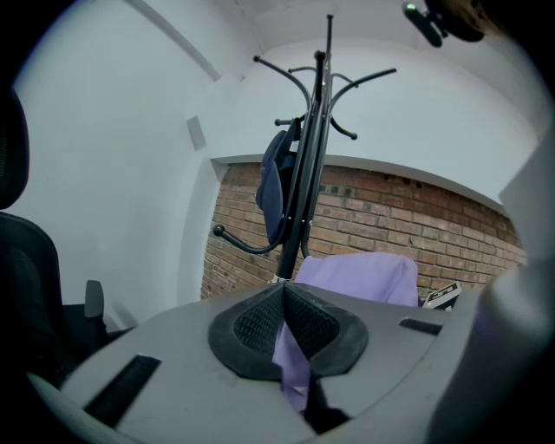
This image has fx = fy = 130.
Comparing how far the spot at 261,140 and the spot at 339,117 are from the camera, the nearer is the spot at 339,117.
Relative to the camera, the spot at 322,202 sits at a depth of 63.2 cm.
The distance between the lens and the spot at 302,326 is 7.9 cm.
The direct distance between the spot at 302,326 and the spot at 322,202 works out to 61.1 cm.
The depth of the spot at 292,303 is 9.2 cm.
The spot at 357,146 has a depth from the camera of 46.0 cm.
The range from the camera to the spot at 270,146 is 28.0 cm.
